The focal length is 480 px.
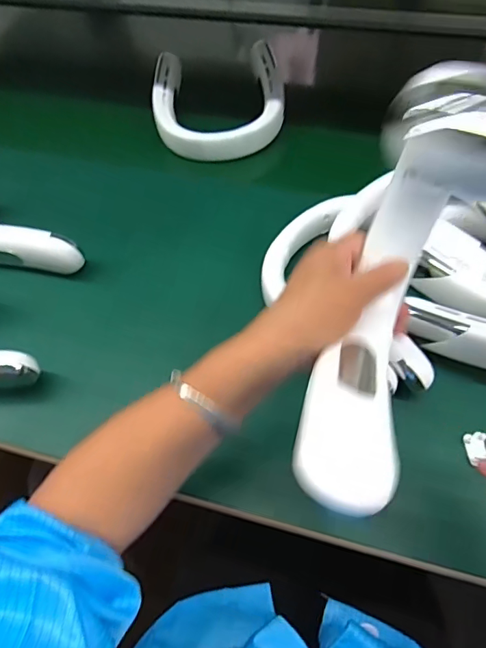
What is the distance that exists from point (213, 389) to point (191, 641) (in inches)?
11.81

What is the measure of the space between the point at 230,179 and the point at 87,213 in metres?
0.194

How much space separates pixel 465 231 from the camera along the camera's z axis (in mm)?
518

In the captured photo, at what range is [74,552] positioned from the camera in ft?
1.028

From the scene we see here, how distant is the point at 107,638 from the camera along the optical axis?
300 mm

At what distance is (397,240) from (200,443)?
20.7cm

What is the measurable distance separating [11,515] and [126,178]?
43.6cm

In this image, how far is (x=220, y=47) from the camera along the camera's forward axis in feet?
5.749

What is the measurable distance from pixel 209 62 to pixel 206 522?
66.58 inches

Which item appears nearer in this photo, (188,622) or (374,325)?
(374,325)

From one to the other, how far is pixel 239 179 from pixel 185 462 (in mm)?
427

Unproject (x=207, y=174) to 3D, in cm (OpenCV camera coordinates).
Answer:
(-4.8, -20.3, 65.1)

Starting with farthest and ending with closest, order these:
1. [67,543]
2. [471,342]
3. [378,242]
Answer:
[471,342] > [378,242] > [67,543]

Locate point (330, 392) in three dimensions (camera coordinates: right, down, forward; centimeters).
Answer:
(5.3, 4.1, 28.9)

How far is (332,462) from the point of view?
0.249 metres

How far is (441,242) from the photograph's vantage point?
507 mm

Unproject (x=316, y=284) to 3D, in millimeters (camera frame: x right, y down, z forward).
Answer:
(51, -27, 329)

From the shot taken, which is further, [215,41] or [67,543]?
[215,41]

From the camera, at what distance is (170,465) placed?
0.345 m

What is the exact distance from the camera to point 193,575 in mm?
594

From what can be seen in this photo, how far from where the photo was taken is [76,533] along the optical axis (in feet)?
1.076

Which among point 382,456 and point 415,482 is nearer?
point 382,456

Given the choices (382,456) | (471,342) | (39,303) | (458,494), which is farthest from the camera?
(39,303)
